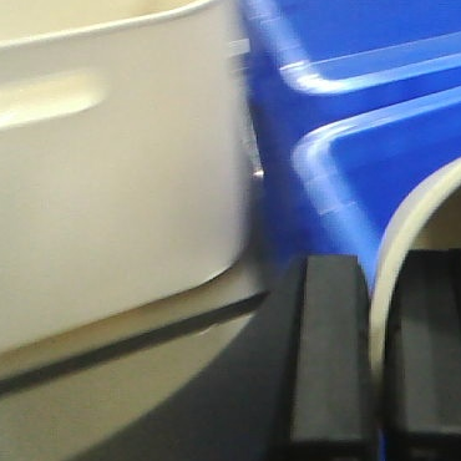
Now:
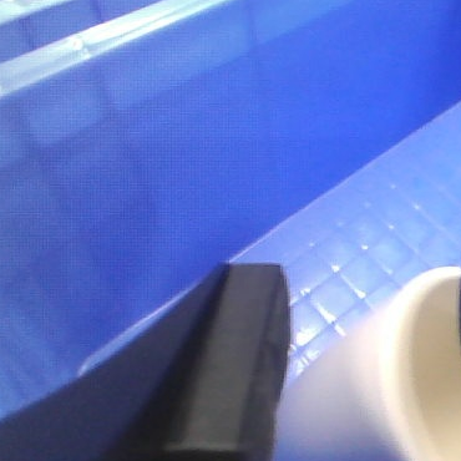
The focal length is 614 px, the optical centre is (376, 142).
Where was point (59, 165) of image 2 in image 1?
[380, 174]
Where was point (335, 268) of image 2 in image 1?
out of view
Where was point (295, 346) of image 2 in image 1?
out of view
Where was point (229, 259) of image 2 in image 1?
hidden
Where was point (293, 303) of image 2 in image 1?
out of view
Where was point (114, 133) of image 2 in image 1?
[410, 162]
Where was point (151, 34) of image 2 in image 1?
[446, 106]
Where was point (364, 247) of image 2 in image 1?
out of view
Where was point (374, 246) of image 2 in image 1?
out of view
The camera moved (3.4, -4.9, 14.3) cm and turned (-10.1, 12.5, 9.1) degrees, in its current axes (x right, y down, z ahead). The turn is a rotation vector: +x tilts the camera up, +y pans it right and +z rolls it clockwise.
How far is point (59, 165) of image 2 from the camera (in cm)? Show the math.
Match in image 1: (380, 174)
Lens distortion: small
Corrected for the turn = (380, 174) rotated by (10.1, -12.5, -9.1) degrees = (240, 75)
Disparity in x = 240 - 59 = 181 px
Pixels from centre = 240 - 376 = -136 px
Depth = (focal length * move right - pixels from centre * move ahead) / disparity = (614 * 3.4 - (-136) * 14.3) / 181 = (2087.6 - (-1944.8)) / 181 = 4032.4 / 181 = 22.3 cm
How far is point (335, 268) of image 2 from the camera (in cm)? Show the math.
Match in image 1: out of view, so can't triangulate
Depth by eye ≈ 33.9 cm
